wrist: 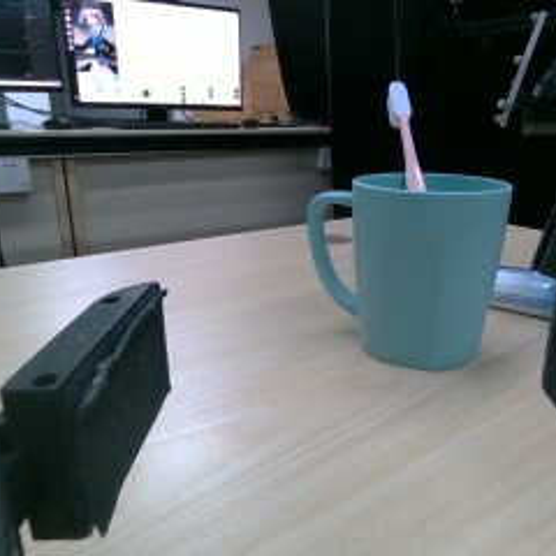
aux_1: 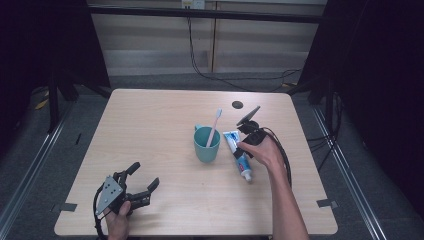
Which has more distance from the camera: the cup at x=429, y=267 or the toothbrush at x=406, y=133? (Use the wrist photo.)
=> The toothbrush is deeper.
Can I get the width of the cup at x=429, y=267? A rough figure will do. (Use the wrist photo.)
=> Probably around 11 cm.
